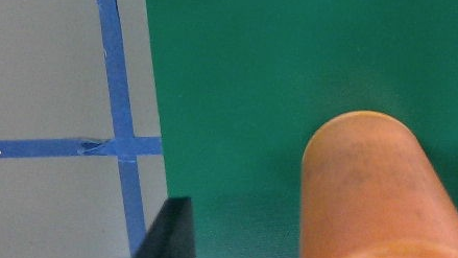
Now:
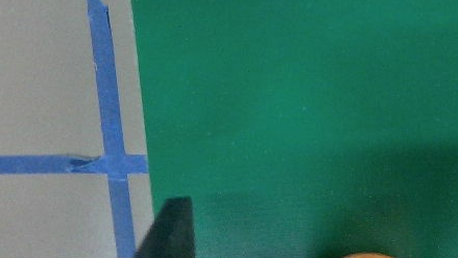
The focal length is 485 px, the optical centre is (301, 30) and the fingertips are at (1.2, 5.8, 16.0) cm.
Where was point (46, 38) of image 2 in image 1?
[57, 26]
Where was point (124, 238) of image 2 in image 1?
[134, 218]
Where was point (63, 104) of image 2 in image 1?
[73, 91]
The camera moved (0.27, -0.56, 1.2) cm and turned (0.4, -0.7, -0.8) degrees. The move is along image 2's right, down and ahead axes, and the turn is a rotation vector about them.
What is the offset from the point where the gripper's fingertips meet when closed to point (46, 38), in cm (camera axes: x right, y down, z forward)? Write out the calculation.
Match in image 1: (57, 26)
Lens distortion: small
With the camera's turn undone = (57, 26) rotated by (-0.4, 0.7, 0.8) degrees = (64, 26)
Parallax in x = 64 - 46 = 18 px
Pixels from centre = 64 - 301 = -237 px
Depth = (focal length * move right - pixels from centre * move ahead) / parallax = (485 * 0.27 - (-237) * 1.2) / 18 = (130.95 - (-284.4)) / 18 = 415.35 / 18 = 23.1 cm
Right of the camera = (x - centre x) * depth / focal length = (46 - 301) * 23.1 / 485 = -12.1 cm
Down from the camera = (y - centre y) * depth / focal length = (38 - 30) * 23.1 / 485 = 0.4 cm
From the fingertips = (right, down, depth) - fingertips = (-12.1, 0.4, 23.1) - (1.2, 5.8, 16.0) = (-13.3, -5.4, 7.1) cm
Between the fingers? no
